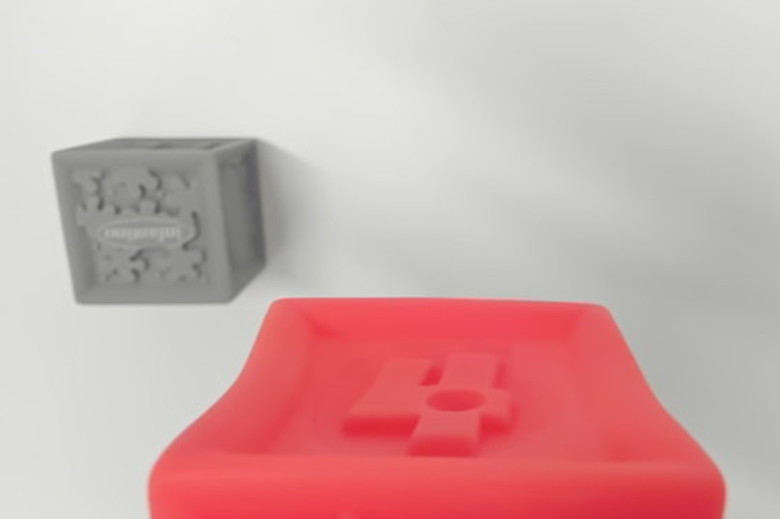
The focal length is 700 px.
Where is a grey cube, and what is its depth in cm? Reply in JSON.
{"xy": [160, 214], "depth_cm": 24.3}
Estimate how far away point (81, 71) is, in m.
0.278
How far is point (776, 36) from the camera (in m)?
0.274
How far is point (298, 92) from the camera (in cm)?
28.0
